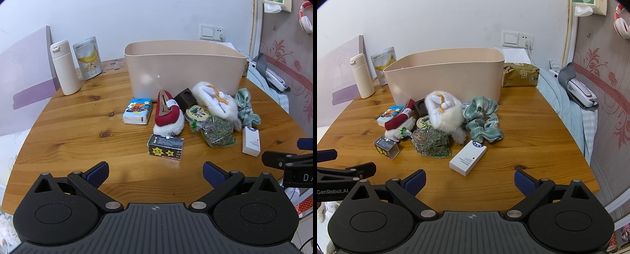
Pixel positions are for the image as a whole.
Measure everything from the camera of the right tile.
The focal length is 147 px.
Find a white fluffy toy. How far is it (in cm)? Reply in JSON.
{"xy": [444, 113], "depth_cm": 23.7}
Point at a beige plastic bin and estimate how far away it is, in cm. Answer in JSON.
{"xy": [446, 76], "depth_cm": 27.6}
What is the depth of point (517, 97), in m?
0.391
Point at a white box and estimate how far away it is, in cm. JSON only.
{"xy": [468, 158], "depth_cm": 22.3}
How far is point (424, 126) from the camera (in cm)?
27.2
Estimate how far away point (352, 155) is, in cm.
24.4
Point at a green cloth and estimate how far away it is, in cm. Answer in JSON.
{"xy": [483, 121], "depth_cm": 27.1}
